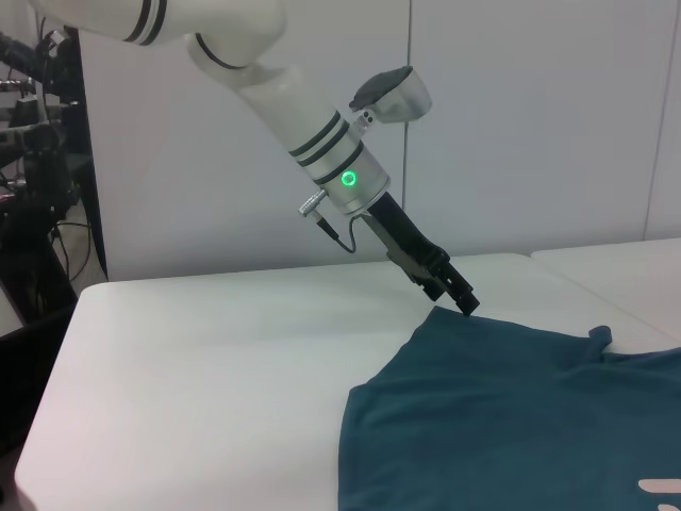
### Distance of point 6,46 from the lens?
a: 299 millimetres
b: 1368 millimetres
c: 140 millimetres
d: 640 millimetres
b: 1368 millimetres

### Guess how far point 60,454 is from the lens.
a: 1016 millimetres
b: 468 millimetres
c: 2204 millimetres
b: 468 millimetres

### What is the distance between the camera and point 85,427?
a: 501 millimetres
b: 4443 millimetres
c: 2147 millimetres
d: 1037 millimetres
a: 501 millimetres

